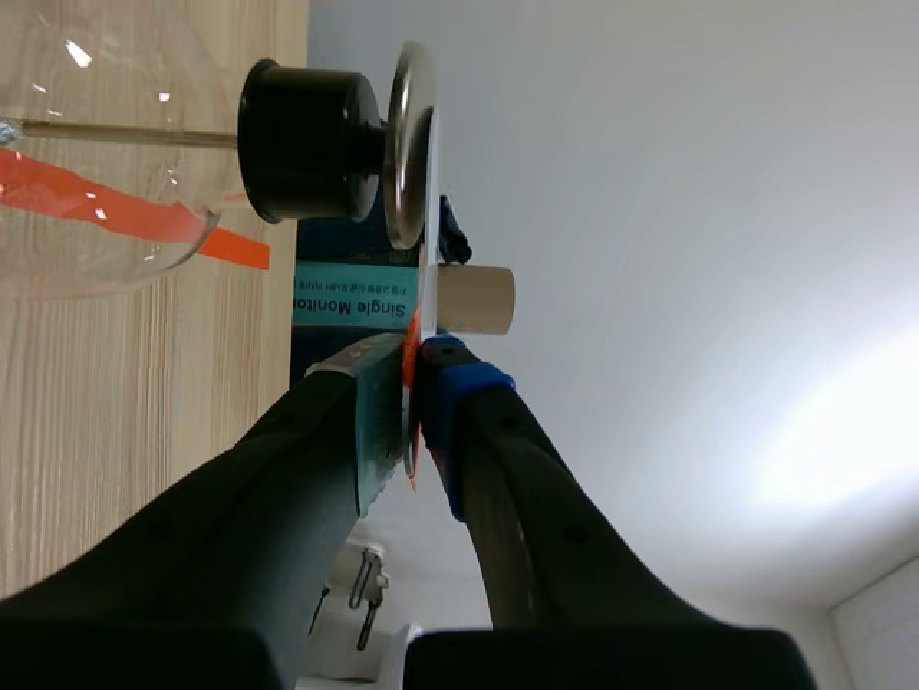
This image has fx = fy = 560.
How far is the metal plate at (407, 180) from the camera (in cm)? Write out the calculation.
Real size ≈ 4.5 cm
Edge pixels: (402, 249), (413, 44)
Size in the image = sqrt((413 - 402)^2 + (249 - 44)^2) = 205 px
Depth = focal length * real size / size in the image = 560 * 4.5 / 205 = 12.3 cm
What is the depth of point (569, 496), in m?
0.073
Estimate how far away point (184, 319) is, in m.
0.322
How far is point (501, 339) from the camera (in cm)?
132.1
